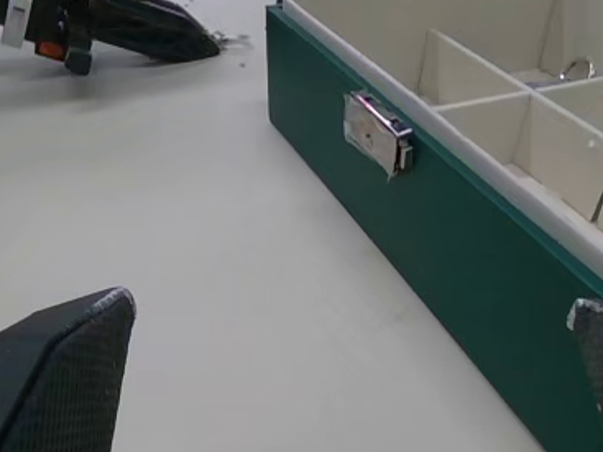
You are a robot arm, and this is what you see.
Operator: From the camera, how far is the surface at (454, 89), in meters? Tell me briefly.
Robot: The surface at (454, 89) sits 0.316 m from the camera.
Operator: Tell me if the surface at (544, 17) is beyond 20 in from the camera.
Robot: No.
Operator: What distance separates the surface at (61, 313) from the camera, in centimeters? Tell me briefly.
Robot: The camera sees the surface at (61, 313) at a depth of 8.0 cm.
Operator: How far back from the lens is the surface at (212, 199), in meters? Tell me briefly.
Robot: From where the picture was taken, the surface at (212, 199) is about 0.267 m away.
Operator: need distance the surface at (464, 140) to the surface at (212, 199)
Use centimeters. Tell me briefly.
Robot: The distance of the surface at (464, 140) from the surface at (212, 199) is about 11.6 cm.
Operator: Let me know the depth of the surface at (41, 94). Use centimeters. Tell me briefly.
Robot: The distance between the lens and the surface at (41, 94) is 34.4 cm.
